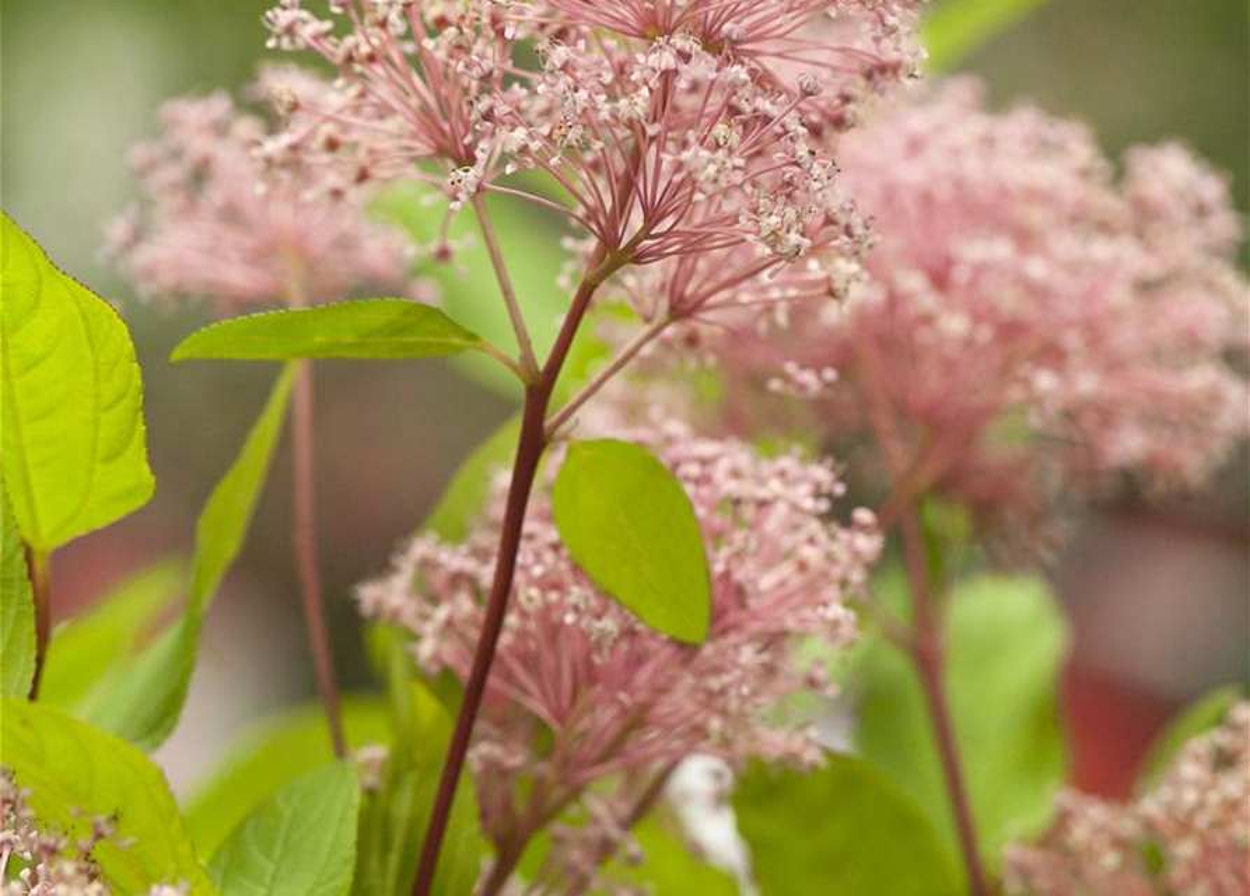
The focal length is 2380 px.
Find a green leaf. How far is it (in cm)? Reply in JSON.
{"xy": [213, 556], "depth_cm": 30.9}
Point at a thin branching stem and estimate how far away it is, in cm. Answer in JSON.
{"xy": [307, 525], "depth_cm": 35.7}
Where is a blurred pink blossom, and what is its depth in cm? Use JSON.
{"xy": [1011, 311], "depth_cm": 38.0}
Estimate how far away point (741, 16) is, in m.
0.265
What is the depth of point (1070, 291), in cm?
38.4
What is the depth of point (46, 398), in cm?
27.9
